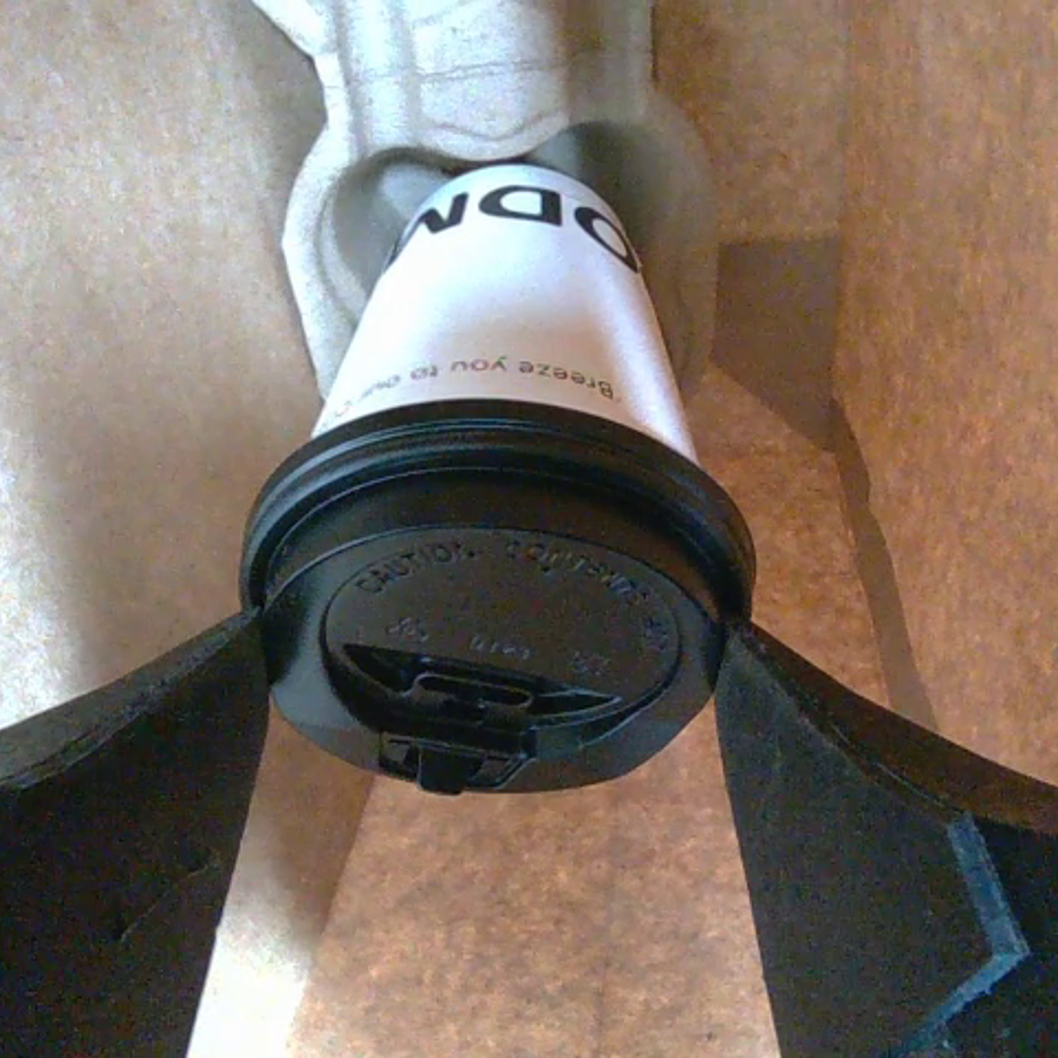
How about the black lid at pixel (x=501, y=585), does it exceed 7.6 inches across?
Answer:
no
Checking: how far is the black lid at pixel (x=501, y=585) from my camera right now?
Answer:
12.4 centimeters
